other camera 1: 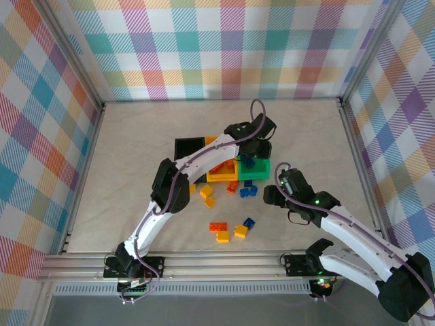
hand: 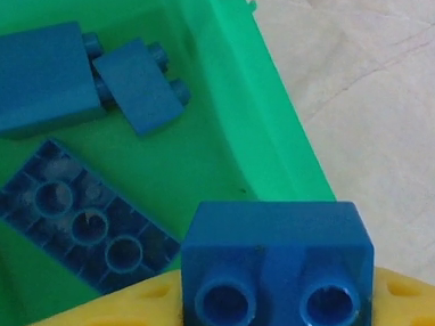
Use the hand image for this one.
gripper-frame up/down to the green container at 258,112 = 2.1 cm up
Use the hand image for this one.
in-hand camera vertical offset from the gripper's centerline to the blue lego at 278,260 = 2.1 cm up
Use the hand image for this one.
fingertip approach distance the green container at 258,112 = 4.5 cm
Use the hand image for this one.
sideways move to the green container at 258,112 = 0.5 cm to the left
